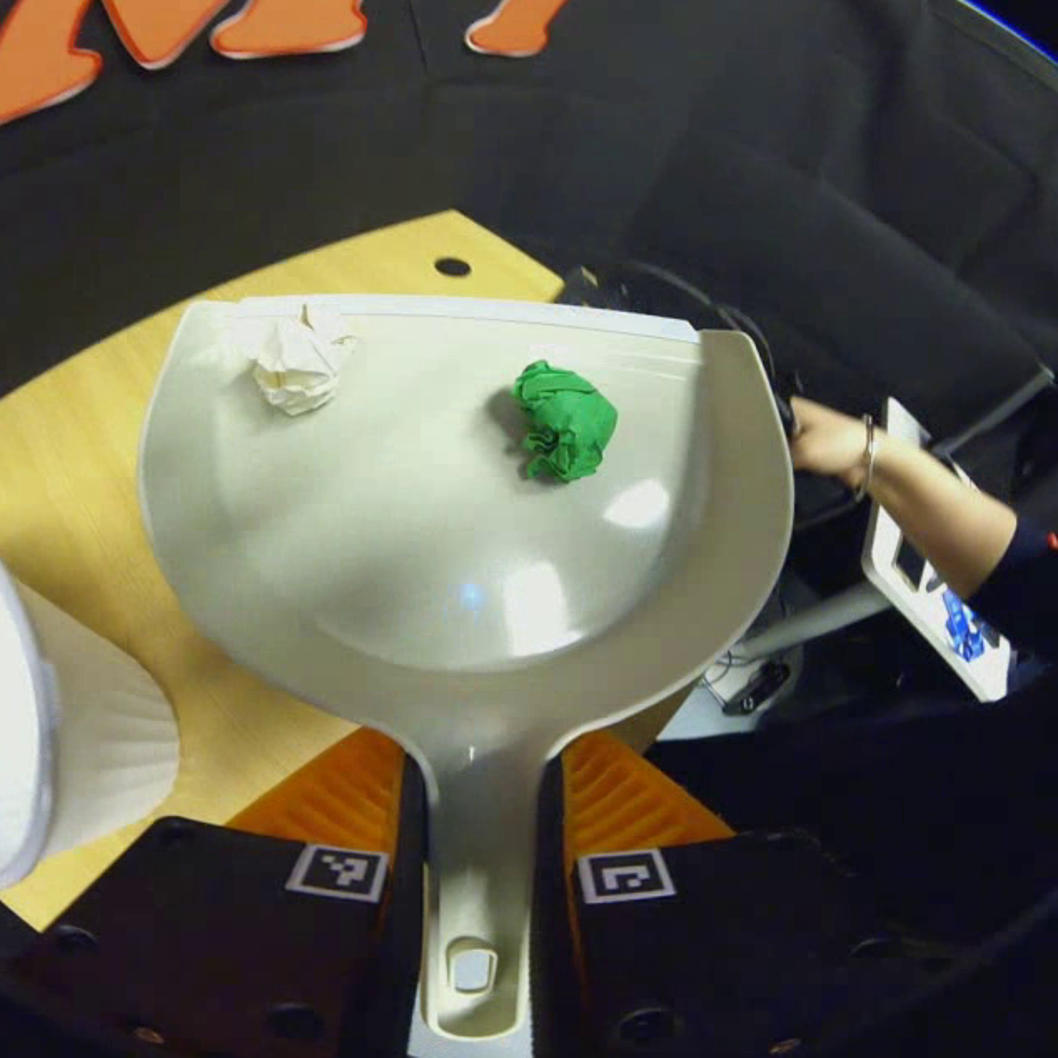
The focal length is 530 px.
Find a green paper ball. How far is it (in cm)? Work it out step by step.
Pixel: (564, 419)
Edges: (521, 426), (617, 415)
Size in the image = sqrt((617 - 521)**2 + (426 - 415)**2) = 97 px
Physical size ~ 3.2 cm
Distance = focal length * physical size / size in the image = 530 * 3.2 / 97 = 17.5 cm
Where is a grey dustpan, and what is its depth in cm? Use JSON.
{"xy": [441, 574], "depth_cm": 16.6}
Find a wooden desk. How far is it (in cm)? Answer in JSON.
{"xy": [74, 441], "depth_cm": 46.0}
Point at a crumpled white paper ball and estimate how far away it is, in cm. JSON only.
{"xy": [299, 359], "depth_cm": 16.2}
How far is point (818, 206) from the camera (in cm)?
57.4
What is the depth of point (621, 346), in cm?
18.1
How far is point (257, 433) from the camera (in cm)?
16.5
